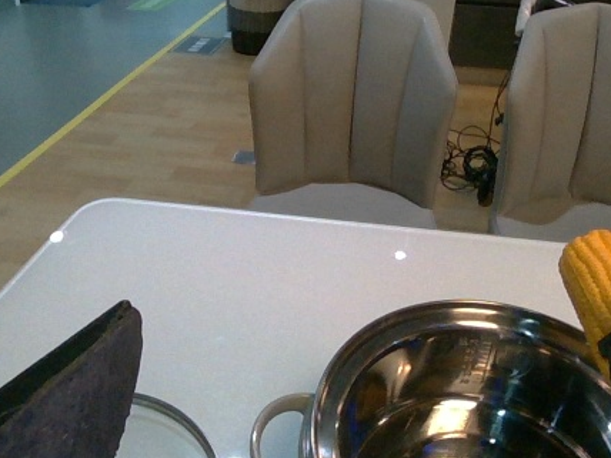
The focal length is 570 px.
fingertip-to-dark felt-like slab at pixel (x=20, y=435) lateral offset = 0.045 m left.
